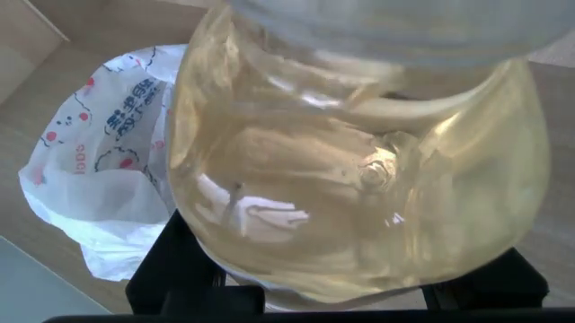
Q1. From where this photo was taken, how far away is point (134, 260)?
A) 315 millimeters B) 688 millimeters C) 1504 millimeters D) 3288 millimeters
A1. A

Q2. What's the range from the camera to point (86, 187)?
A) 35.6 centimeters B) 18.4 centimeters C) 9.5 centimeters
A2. A

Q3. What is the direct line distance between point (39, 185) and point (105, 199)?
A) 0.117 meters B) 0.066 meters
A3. B

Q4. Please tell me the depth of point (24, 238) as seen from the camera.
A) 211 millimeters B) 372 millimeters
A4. B

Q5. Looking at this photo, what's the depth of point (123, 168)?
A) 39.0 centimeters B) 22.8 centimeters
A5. A

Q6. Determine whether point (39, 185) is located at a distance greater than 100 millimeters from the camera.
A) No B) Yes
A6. B

